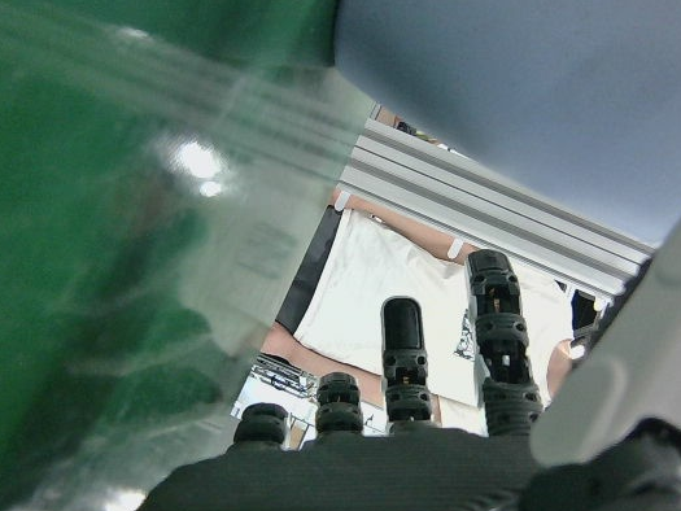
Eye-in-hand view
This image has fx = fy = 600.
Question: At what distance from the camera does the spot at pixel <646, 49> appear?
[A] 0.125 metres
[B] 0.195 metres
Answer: A

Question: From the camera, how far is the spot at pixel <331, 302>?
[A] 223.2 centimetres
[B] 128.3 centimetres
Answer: B

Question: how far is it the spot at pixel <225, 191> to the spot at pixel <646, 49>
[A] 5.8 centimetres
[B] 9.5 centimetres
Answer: B

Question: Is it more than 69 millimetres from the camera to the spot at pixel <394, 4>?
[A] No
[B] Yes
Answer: B

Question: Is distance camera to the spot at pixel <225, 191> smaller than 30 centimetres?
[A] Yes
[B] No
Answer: A

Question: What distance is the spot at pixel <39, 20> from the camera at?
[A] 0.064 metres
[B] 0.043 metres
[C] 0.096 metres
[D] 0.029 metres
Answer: A

